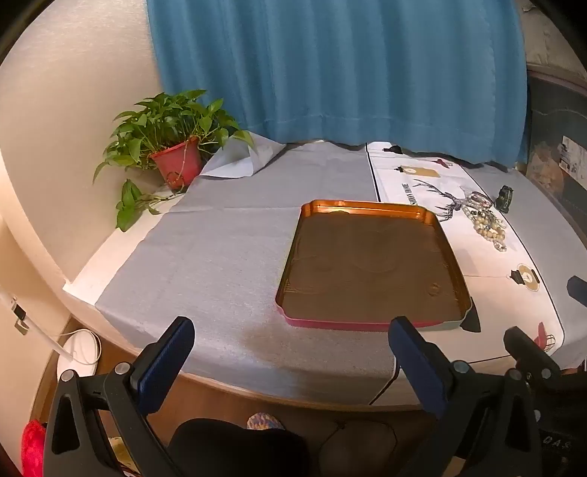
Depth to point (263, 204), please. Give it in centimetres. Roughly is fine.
49 centimetres
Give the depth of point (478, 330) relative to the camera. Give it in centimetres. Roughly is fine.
20 centimetres
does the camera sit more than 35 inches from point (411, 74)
No
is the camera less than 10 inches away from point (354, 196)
No
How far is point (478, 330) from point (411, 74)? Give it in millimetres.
649 millimetres
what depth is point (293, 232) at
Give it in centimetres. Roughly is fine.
40 centimetres
